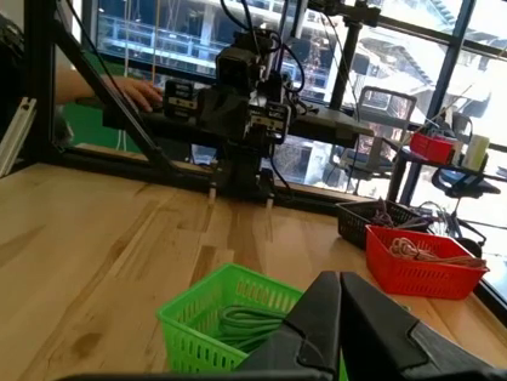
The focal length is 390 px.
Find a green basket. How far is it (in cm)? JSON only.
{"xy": [234, 285], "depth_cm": 38.0}
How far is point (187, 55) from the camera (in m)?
3.253
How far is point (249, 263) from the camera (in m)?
0.517
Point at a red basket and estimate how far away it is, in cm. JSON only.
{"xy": [415, 278], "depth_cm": 52.2}
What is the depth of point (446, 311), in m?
0.521
